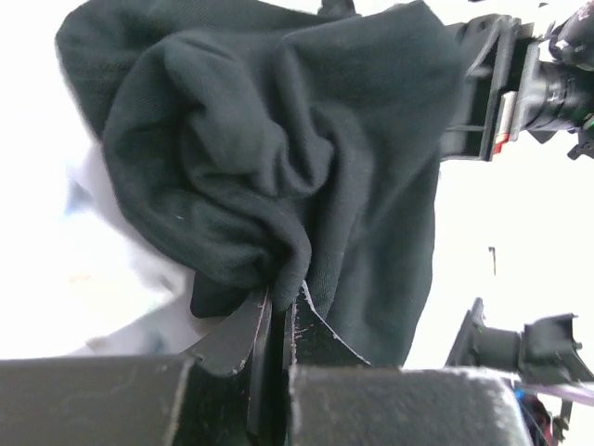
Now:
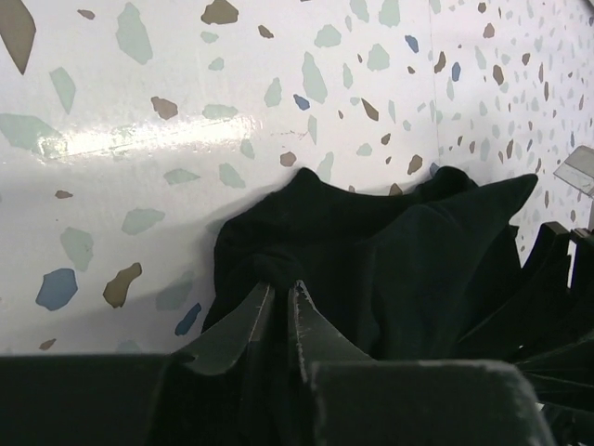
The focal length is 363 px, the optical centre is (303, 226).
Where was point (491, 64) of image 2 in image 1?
out of view
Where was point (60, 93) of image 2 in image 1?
out of view
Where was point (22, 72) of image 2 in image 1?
out of view
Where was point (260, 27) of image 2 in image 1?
out of view
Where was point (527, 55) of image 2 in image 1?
out of view
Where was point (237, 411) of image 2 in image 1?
on the gripper
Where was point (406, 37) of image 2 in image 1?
out of view
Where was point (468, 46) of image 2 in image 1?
out of view
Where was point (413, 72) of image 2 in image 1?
out of view
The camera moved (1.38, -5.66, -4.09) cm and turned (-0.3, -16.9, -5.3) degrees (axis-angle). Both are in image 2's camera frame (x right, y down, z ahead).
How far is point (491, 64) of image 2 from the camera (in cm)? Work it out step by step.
Match in image 1: out of view, so can't triangulate
Depth ≈ 31.3 cm
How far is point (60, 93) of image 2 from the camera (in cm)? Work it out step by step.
Match in image 1: out of view, so can't triangulate
Depth ≈ 12.8 cm
